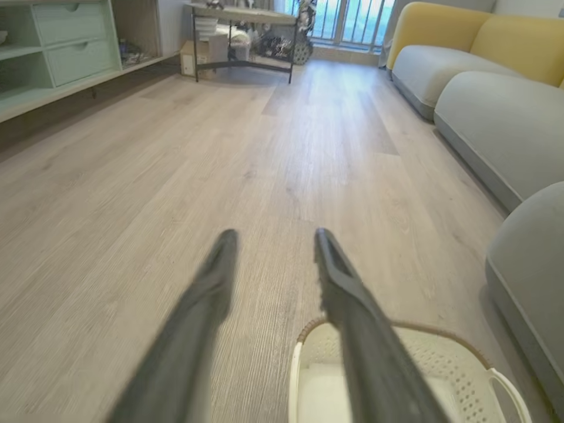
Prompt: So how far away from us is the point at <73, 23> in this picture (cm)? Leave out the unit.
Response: 112

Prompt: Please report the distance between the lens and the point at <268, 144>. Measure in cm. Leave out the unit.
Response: 131

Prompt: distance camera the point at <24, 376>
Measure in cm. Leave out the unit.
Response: 49

